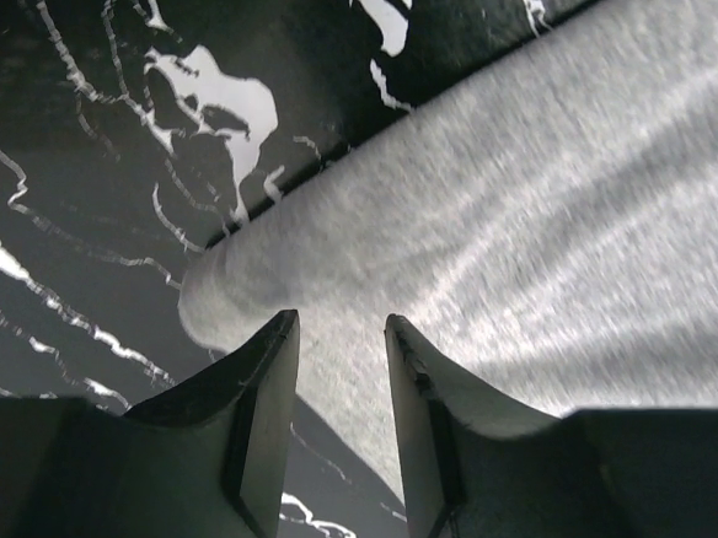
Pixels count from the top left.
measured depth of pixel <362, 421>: 8in.
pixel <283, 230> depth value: 6in.
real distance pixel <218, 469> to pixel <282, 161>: 4in.
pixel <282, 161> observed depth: 6in.
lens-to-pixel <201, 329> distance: 7in.
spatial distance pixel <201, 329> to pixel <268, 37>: 4in.
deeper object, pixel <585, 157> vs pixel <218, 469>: Pixel <585, 157>.
